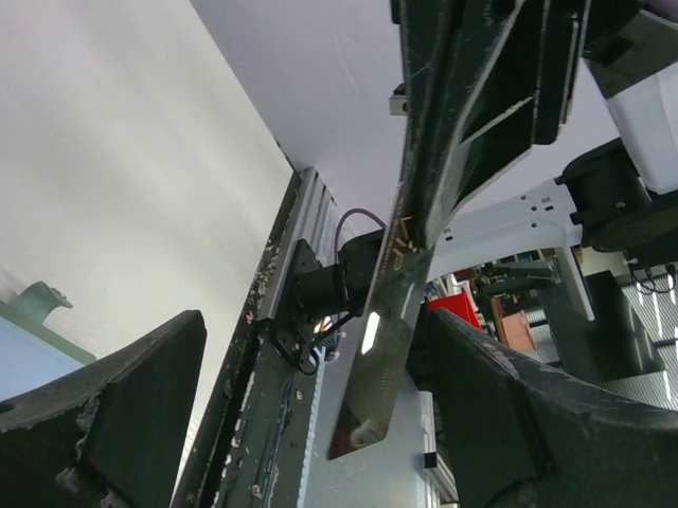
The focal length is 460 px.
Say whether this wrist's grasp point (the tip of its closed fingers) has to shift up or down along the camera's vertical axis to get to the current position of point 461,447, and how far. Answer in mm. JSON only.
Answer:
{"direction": "down", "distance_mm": 26}

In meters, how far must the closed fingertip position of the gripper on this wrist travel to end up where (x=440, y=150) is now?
0.067

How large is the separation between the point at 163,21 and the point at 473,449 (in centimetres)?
57.5

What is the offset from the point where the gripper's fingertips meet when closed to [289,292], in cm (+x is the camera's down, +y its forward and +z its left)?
(2.9, 42.0, 5.4)

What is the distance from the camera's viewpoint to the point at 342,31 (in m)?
0.680

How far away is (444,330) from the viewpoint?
122 millimetres

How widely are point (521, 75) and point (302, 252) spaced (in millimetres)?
474

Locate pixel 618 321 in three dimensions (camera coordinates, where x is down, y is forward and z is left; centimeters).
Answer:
(59.8, 414.7, -247.7)

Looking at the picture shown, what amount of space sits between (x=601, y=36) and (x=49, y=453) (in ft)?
0.968

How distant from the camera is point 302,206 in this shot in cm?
71.1

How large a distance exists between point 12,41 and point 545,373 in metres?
0.407

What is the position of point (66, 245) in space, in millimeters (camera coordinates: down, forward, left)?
(-6, 314, 193)

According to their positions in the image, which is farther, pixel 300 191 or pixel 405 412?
pixel 405 412

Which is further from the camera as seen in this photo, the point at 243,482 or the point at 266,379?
the point at 266,379

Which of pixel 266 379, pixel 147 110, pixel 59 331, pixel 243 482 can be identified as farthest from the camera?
pixel 266 379

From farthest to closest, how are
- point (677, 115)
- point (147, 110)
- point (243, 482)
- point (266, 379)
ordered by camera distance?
point (266, 379) → point (147, 110) → point (243, 482) → point (677, 115)

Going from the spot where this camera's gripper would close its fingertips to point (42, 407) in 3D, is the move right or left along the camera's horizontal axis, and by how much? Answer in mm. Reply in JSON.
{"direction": "left", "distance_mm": 37}

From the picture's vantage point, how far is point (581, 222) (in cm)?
45.9

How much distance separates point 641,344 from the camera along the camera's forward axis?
403.0 centimetres

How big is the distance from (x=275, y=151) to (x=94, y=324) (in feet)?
1.453

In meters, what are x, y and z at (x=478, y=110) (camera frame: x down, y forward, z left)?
(-0.053, 0.171, -0.051)

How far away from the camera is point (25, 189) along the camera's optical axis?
0.979 ft

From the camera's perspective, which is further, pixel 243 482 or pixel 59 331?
pixel 243 482

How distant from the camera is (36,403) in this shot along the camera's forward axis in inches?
2.77

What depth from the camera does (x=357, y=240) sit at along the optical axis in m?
0.556

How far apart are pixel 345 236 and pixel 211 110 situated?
1.246 ft

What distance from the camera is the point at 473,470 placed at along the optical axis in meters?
0.101
